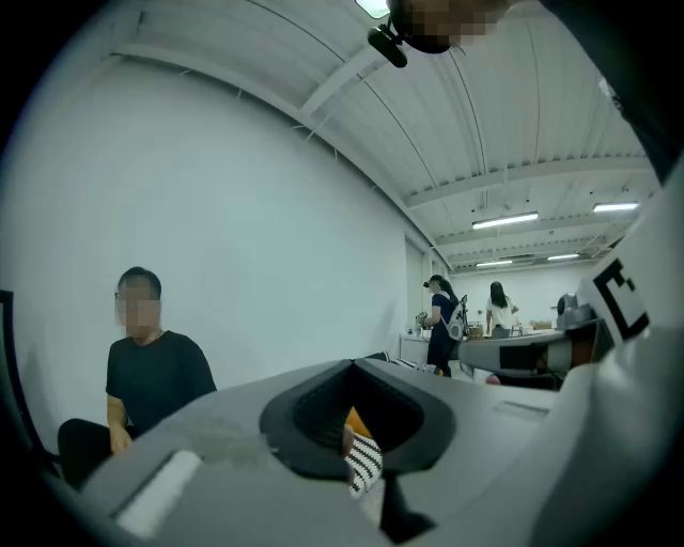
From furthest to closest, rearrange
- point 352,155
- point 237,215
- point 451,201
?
1. point 451,201
2. point 352,155
3. point 237,215

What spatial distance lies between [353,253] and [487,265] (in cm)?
484.8

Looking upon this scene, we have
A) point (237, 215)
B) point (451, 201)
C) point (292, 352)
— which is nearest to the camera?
point (237, 215)

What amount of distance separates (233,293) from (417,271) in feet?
11.033

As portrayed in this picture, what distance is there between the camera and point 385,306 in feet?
6.022

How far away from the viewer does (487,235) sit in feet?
8.931

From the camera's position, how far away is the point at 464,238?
3.087 metres

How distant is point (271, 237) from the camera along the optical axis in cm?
94.8

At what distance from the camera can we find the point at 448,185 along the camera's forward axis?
180.3cm

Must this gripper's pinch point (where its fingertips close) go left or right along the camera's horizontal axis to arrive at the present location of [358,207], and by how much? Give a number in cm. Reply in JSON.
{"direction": "right", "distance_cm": 12.9}

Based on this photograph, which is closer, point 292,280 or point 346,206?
point 292,280

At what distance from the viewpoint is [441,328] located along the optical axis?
1.515 meters

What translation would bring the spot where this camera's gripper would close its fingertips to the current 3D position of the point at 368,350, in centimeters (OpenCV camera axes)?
(21.6, 66.5, 142.6)

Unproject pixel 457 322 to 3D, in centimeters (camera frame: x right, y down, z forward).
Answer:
(116.2, 43.9, 144.6)

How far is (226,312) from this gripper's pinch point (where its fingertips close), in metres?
0.893

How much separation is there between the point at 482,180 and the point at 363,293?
210.4 cm

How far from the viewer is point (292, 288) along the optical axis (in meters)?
1.028

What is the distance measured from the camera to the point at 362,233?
5.438 feet

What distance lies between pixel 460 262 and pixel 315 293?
464.5cm

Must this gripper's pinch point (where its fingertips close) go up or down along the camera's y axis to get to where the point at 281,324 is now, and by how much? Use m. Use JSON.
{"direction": "down", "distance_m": 0.225}

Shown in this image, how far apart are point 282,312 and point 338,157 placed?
1.647 m

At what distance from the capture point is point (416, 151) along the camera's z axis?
4.729ft

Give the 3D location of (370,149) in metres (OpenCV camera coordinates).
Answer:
(0.274, -1.474, 1.502)

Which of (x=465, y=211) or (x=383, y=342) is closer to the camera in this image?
(x=383, y=342)

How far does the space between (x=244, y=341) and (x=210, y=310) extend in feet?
0.817

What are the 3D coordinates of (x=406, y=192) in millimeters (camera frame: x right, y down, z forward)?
(916, -1318, 2169)

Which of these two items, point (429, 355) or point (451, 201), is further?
point (451, 201)
